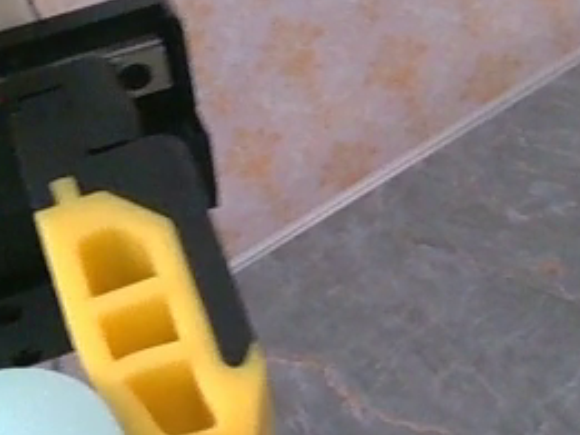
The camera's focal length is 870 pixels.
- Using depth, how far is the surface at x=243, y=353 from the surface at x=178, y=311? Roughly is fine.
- It comes to 0.01 m.
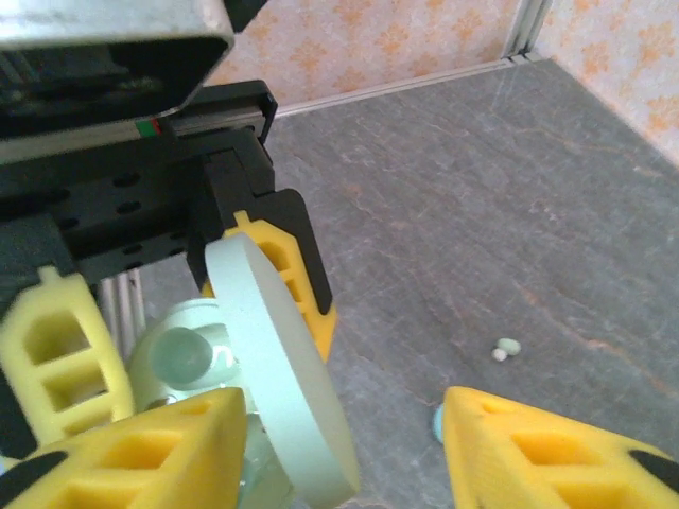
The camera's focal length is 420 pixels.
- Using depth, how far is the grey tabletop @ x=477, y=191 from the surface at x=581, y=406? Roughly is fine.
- It comes to 0.27 m.
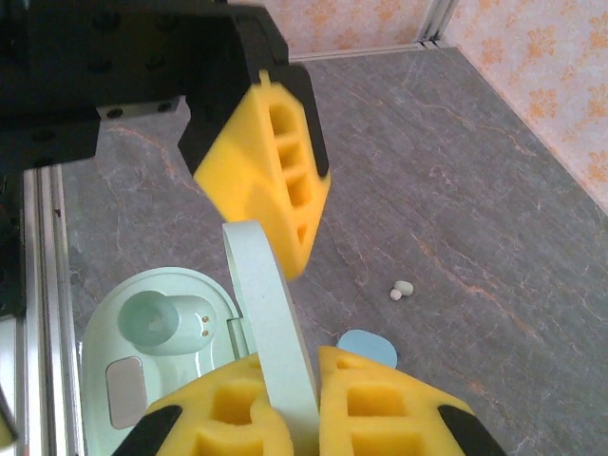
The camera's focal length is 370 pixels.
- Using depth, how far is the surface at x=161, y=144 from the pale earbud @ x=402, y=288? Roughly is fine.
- It comes to 0.35 m.
